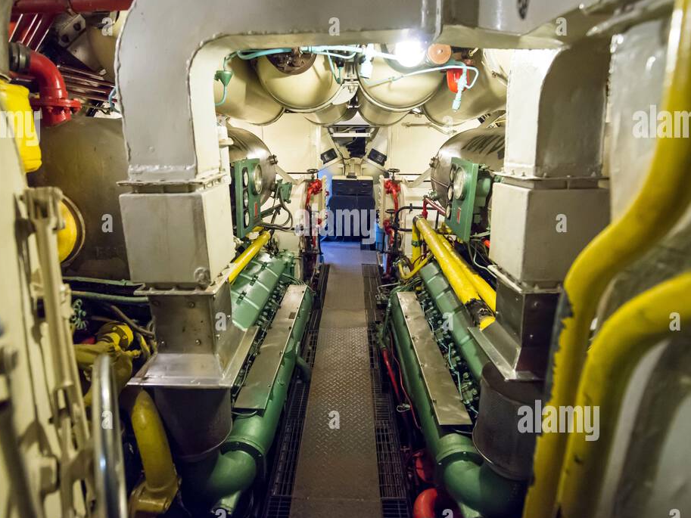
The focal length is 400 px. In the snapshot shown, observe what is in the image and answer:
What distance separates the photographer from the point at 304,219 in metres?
8.61

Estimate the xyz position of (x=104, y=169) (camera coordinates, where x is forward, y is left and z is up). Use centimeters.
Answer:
(353, 215, 79)

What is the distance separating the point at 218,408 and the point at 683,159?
2788 millimetres

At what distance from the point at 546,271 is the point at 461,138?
3829mm

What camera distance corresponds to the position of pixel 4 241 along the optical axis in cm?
106

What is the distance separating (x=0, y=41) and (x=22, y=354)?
85.6 inches

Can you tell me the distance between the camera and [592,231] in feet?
7.69

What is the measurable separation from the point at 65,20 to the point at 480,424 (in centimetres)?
566

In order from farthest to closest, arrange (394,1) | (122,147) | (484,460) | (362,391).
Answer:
(362,391) > (122,147) > (484,460) > (394,1)

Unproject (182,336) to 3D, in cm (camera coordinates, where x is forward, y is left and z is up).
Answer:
(260, 106, -50)

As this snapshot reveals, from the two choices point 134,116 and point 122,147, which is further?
point 122,147

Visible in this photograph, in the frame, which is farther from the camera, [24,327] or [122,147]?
[122,147]

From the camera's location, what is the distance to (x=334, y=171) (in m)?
10.2

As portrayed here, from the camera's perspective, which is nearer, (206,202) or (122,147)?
(206,202)

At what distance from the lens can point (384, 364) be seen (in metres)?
5.62

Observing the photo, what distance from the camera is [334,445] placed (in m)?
4.05

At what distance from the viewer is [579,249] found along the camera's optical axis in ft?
7.82

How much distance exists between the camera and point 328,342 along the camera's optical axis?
6248 millimetres

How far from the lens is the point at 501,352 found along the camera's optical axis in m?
2.66

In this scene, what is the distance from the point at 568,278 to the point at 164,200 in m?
2.10

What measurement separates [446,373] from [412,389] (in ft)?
1.91

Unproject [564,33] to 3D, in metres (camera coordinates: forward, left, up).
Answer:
(1.69, -0.90, 0.93)

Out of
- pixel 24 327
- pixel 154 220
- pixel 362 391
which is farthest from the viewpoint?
pixel 362 391
